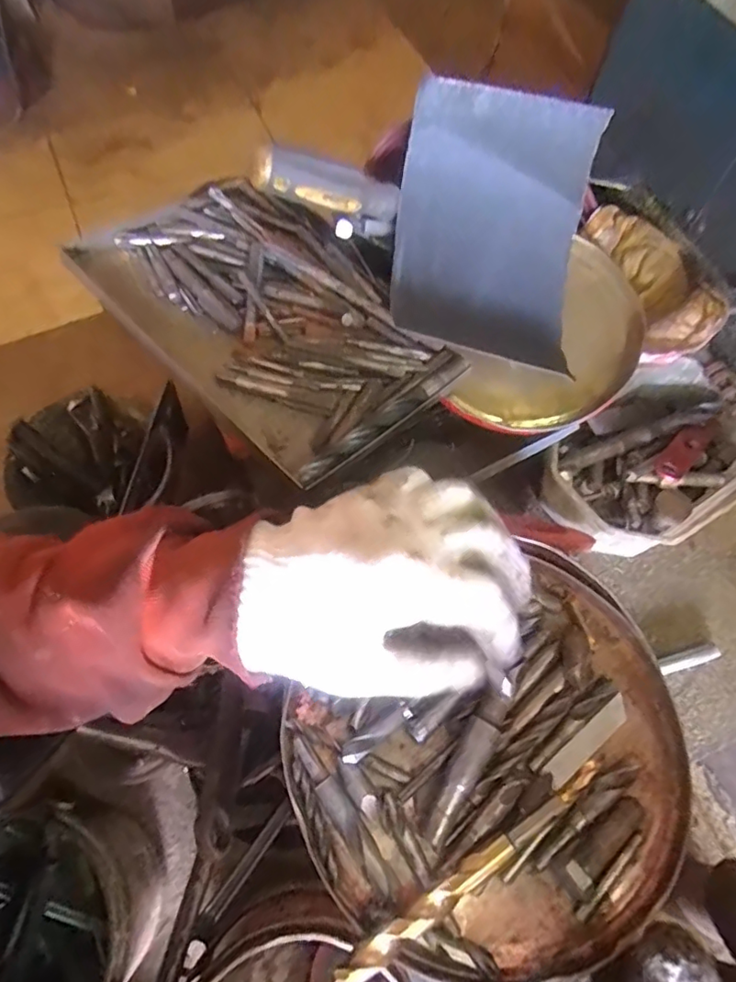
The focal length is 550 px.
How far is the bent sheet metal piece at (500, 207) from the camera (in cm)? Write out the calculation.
Edges: (516, 89), (472, 351)
Real size ≈ 20.0 cm
Apparent size = sqrt((516 - 472)^2 + (351 - 89)^2) = 266 px
Depth = focal length * real size / apparent size = 550 * 20.0 / 266 = 41.4 cm
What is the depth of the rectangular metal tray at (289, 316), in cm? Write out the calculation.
Edges: (148, 213), (387, 440)
Real size ≈ 23.4 cm
Apparent size = sqrt((387 - 148)^2 + (440 - 213)^2) = 330 px
Depth = focal length * real size / apparent size = 550 * 23.4 / 330 = 39.0 cm
